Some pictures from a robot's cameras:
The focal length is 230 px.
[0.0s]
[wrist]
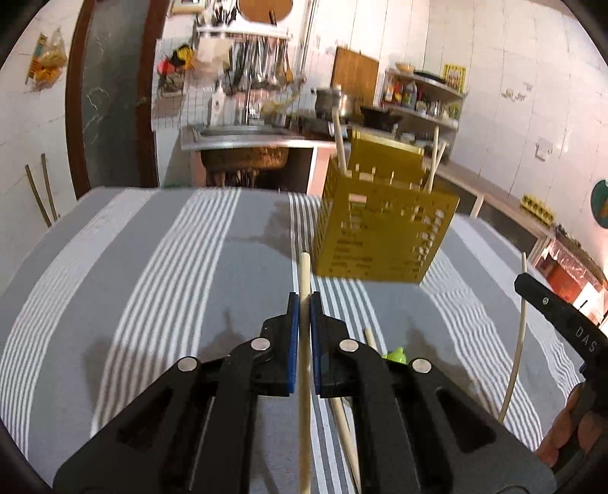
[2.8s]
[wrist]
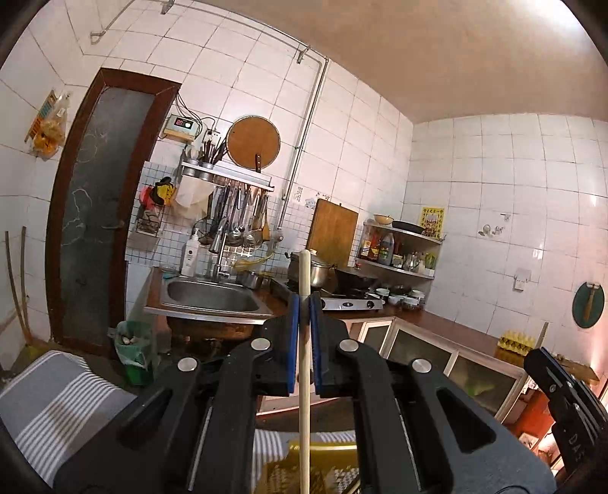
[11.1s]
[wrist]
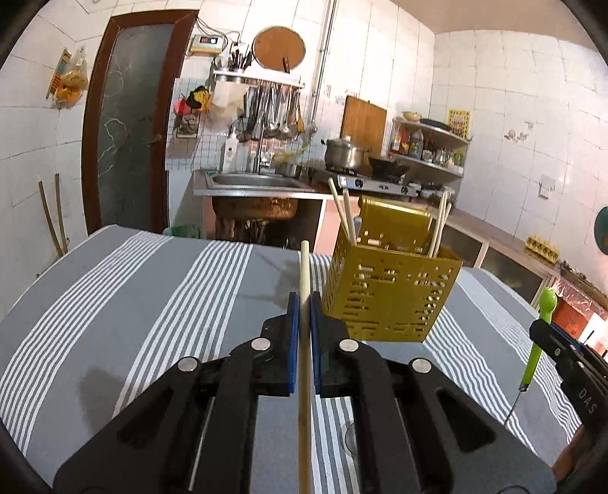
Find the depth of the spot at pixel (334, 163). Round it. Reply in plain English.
135 centimeters.

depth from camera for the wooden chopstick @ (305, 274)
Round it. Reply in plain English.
14 centimeters from the camera.

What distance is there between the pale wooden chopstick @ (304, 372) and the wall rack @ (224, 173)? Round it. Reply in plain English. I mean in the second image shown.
About 135 centimeters.

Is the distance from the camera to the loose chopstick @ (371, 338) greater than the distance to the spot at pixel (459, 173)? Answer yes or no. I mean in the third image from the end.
no

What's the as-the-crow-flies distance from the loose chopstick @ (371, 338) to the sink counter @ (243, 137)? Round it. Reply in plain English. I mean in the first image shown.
roughly 97 centimeters

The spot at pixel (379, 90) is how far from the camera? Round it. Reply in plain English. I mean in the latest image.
I'd say 163 centimeters.

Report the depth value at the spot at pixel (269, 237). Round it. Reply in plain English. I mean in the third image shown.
Roughly 152 centimeters.

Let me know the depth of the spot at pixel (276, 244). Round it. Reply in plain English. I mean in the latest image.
Close to 153 centimeters.

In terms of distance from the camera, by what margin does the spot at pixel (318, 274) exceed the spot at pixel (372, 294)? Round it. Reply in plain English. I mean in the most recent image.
15 centimeters more distance.

